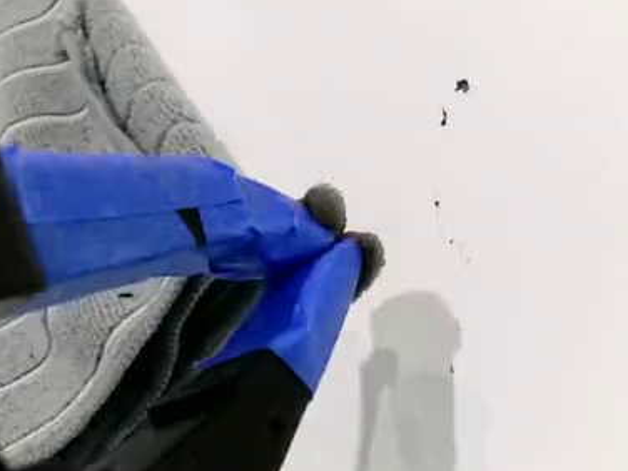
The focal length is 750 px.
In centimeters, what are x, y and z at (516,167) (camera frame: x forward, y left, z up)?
(15.3, -4.2, 1.4)

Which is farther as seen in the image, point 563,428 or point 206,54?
point 206,54

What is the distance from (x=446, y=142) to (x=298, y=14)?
0.221 feet

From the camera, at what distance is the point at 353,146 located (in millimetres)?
181

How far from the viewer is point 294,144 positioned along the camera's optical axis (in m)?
0.192

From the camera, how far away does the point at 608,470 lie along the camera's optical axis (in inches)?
4.95

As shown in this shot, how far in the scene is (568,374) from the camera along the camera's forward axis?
0.134m

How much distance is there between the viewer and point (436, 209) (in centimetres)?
16.2

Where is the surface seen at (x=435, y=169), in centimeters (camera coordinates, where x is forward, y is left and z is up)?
(16.5, -2.7, 1.5)

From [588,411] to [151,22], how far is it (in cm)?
17.8

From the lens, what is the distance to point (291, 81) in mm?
201

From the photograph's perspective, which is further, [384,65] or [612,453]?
[384,65]

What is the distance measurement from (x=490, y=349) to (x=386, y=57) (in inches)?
3.10

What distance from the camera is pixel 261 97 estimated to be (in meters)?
0.206

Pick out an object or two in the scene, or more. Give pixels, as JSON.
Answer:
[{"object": "towel", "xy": [17, 4]}]

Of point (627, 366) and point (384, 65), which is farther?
point (384, 65)

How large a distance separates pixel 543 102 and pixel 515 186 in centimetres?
1.9

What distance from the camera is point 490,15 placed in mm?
169
